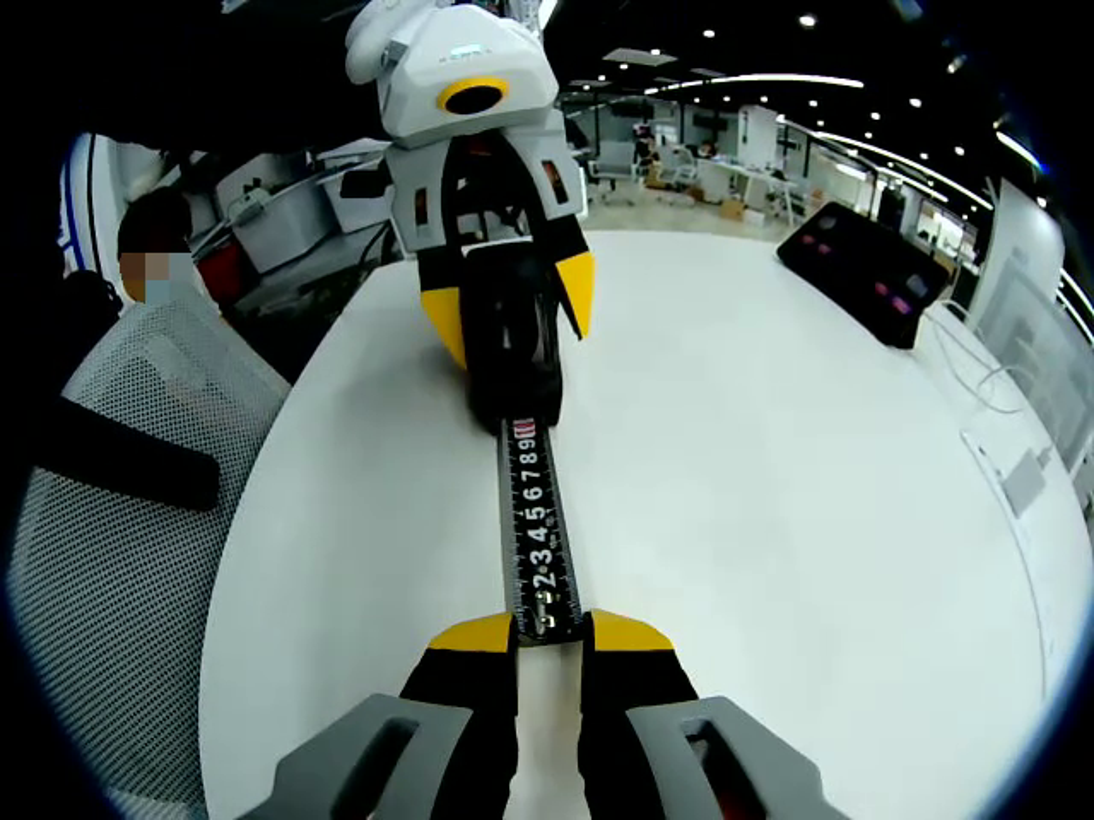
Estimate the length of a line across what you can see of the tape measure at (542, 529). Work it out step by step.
Real size ≈ 2.6 cm
Edge pixels: (503, 537), (565, 525)
Size in the image = √((565 - 503)² + (537 - 525)²) = 63 px
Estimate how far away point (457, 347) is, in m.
0.190
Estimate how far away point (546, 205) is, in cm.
16.0
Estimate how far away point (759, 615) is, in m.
0.119
